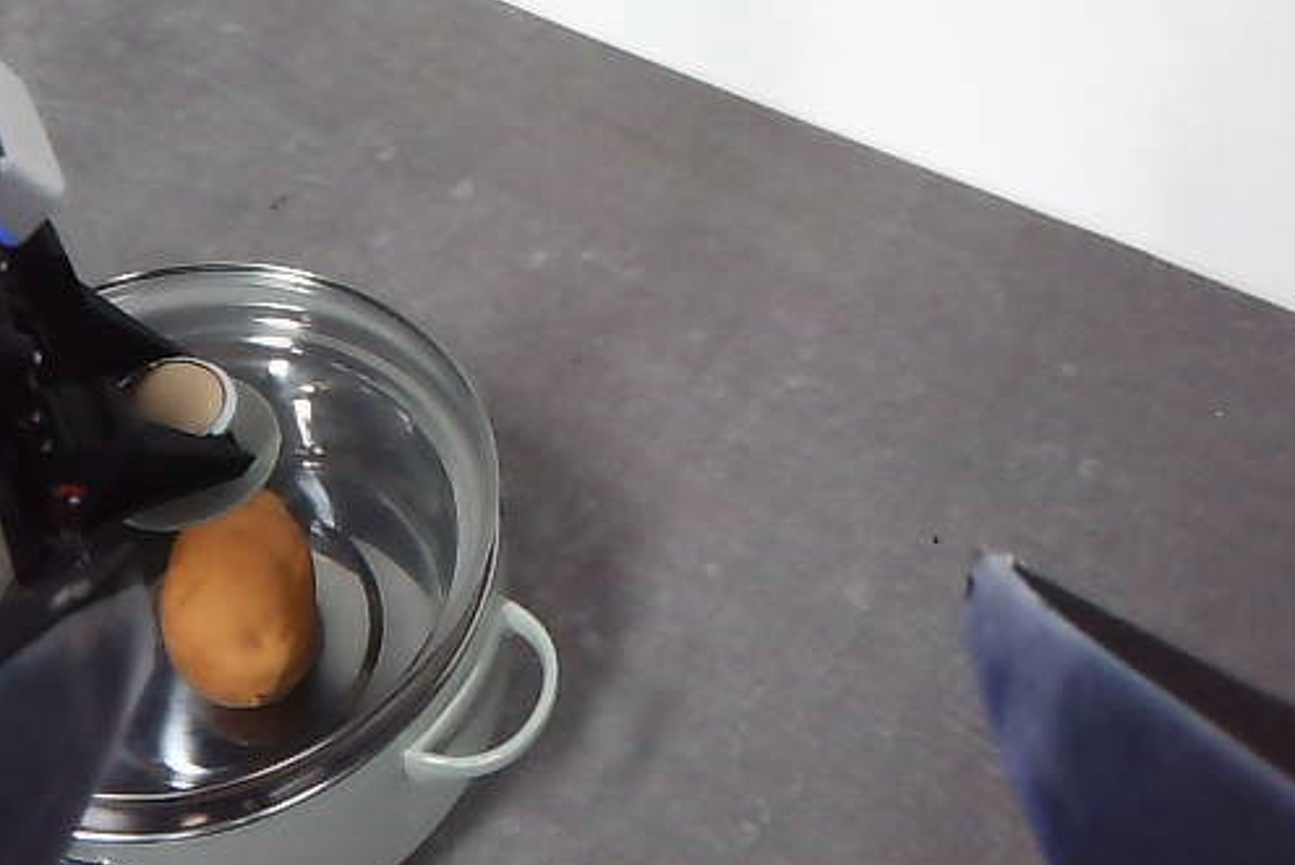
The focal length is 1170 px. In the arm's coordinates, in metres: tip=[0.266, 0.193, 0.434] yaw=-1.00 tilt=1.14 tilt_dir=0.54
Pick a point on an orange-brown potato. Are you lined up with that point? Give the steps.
Orange-brown potato: at (241, 599)
Spot straight below the gripper: below the picture
Offset right in the picture ≈ -0.100 m
Offset up in the picture ≈ 0.182 m
Picture right, in the arm's axes = (cos(yaw), sin(yaw)) = (cos(-1.00), sin(-1.00)) = (0.540, -0.841)
Picture up, in the arm's axes = (-sin(yaw), cos(yaw)) = (0.841, 0.540)
Move = offset right × picture right + offset up × picture up = -0.100 × (0.540, -0.841) + 0.182 × (0.841, 0.540) = (0.099, 0.182) m
Target = tip + move = (0.266, 0.193) + (0.099, 0.182) = (0.365, 0.375) m
Length of the move = √(0.099² + 0.182²) = 0.207 m
Lined up (within 0.02 m)? 0.207 ≥ 0.02, so no
